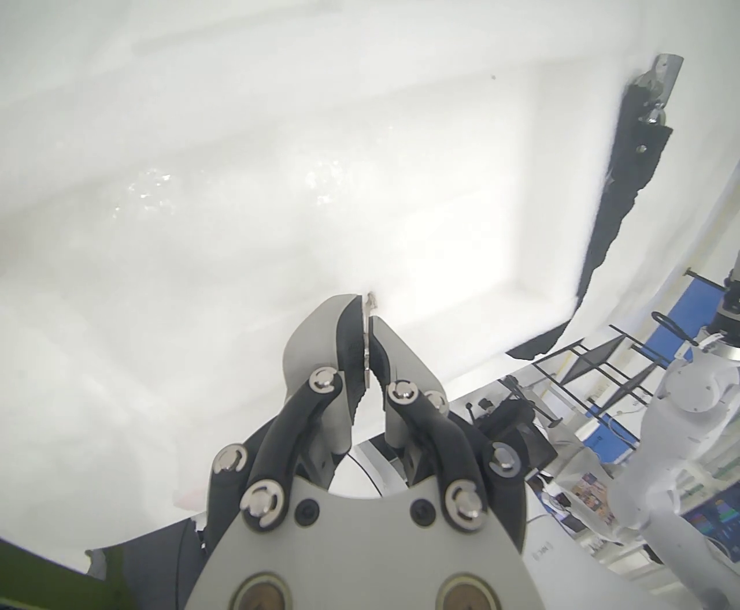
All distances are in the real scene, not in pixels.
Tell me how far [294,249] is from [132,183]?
6.3cm

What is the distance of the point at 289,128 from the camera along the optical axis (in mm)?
104

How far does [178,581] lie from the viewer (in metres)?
0.44

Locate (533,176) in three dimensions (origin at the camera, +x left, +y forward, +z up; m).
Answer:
(-0.114, 0.181, 0.095)

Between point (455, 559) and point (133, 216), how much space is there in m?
0.14

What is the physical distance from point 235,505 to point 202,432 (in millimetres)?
151

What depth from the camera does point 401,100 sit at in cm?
11.6

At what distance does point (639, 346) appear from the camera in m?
3.30

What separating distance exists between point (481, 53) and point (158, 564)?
0.77 metres

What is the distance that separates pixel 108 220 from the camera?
0.09 m

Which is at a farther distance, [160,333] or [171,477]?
[171,477]

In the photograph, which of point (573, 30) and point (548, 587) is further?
point (548, 587)

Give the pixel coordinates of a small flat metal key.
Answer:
(367, 333)

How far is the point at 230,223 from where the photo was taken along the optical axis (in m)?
0.11

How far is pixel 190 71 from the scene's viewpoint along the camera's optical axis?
0.284 ft

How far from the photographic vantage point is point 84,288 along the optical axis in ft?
0.33

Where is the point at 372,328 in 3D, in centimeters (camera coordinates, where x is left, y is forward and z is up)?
(-0.3, 12.2, -0.5)

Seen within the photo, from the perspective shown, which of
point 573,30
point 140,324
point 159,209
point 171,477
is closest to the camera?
point 159,209
